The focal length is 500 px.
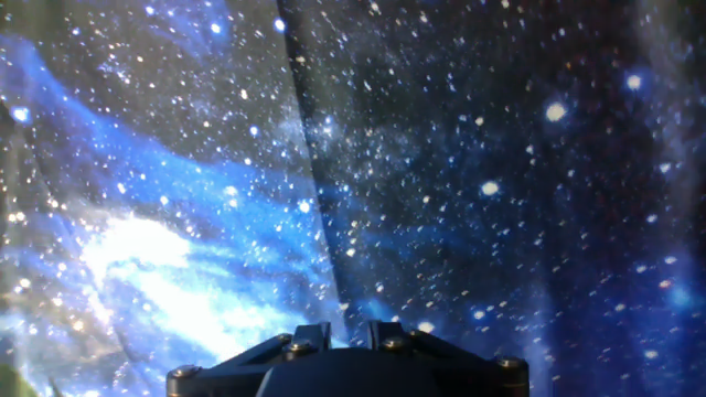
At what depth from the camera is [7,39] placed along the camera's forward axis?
27.1cm
